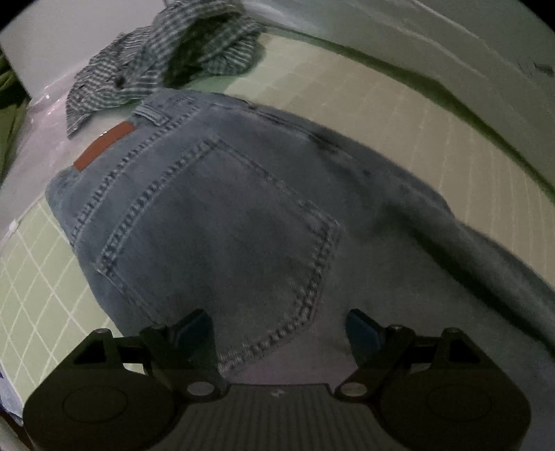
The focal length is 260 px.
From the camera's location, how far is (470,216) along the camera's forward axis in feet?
0.720

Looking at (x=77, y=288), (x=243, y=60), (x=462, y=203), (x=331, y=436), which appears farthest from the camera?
(x=243, y=60)

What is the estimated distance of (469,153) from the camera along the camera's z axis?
25.4 cm

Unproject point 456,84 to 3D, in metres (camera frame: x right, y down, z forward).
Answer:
(0.241, -0.224, 0.234)

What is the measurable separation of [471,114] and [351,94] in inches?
7.55

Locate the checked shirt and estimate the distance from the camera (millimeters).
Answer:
(167, 59), 200 millimeters

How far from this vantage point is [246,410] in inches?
2.02

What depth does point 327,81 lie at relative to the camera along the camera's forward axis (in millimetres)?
288

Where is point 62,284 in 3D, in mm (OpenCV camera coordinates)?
(-205, 33, 180)

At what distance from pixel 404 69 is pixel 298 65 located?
0.158 meters

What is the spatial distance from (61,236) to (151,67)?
0.211 metres

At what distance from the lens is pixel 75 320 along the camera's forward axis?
16.8 cm

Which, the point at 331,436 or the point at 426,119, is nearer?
the point at 331,436

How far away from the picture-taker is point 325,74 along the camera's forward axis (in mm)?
295

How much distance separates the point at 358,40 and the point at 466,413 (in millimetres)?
427

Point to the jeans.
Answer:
(225,215)

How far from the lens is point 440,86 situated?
25.7 centimetres

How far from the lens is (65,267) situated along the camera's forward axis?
187 mm

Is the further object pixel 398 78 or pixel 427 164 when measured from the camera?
pixel 398 78
